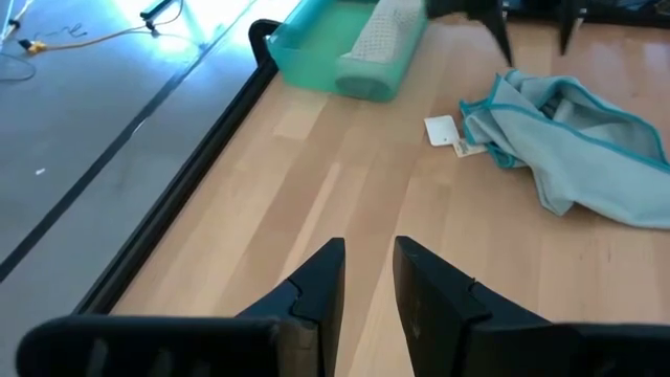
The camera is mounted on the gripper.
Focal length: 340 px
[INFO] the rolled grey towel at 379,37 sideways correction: right: 0.046 meters
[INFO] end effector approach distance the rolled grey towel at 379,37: 0.418 meters
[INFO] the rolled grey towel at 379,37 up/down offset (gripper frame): up: 0.098 meters
